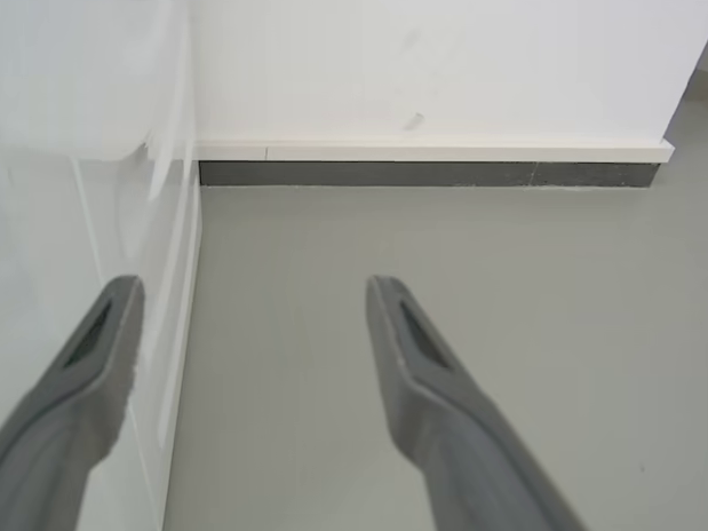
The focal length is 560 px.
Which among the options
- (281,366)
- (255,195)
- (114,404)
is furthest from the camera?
(255,195)

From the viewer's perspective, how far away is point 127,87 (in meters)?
0.310

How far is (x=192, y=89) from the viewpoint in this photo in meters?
0.681

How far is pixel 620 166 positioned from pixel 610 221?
3.63 inches

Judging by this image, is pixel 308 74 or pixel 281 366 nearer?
pixel 281 366

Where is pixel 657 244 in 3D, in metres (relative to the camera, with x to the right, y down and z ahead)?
(0.398, -0.029, 0.832)

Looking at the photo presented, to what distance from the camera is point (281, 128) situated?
805 mm

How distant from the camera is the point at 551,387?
0.627 metres

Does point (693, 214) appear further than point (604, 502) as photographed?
Yes

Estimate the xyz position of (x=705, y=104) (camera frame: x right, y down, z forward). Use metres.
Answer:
(0.658, -0.306, 1.189)

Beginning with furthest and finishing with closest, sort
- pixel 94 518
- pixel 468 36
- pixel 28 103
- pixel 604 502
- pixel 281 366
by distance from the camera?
pixel 468 36 → pixel 281 366 → pixel 604 502 → pixel 94 518 → pixel 28 103

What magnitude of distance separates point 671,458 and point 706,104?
862mm

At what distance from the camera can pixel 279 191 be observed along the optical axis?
0.847 meters

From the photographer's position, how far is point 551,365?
64.9cm

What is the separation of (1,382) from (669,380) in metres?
0.648

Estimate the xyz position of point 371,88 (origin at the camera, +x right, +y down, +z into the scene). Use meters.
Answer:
(0.021, -0.240, 0.780)

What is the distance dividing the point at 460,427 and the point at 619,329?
2.235 ft

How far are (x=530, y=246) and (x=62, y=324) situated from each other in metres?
0.693

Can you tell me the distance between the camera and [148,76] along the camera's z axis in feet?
1.244

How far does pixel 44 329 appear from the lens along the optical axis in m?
0.193

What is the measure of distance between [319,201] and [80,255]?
24.69 inches

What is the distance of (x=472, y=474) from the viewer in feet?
0.255

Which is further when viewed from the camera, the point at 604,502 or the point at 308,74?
the point at 308,74
